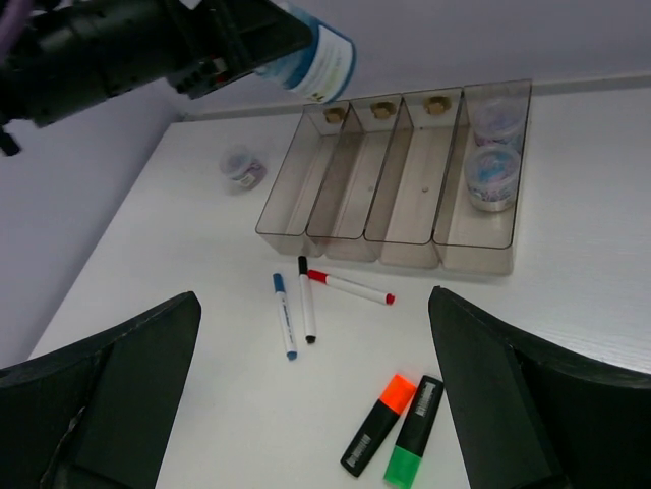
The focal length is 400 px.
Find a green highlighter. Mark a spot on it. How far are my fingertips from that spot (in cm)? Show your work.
Where the fingertips would meet: at (313, 299), depth: about 14.9 cm
Green highlighter: at (419, 422), depth: about 38.2 cm
Ahead = object depth - fingertip depth = 38.2 - 14.9 = 23.3 cm
Right of the fingertips: about 9.3 cm
Down from the fingertips: about 14.8 cm
Straight-line distance = sqrt(ahead^2 + right^2 + down^2) = sqrt(23.3^2 + 9.3^2 + 14.8^2) = 29.1 cm
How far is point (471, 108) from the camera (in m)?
0.509
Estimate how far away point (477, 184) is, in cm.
44.1
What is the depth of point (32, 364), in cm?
8.3
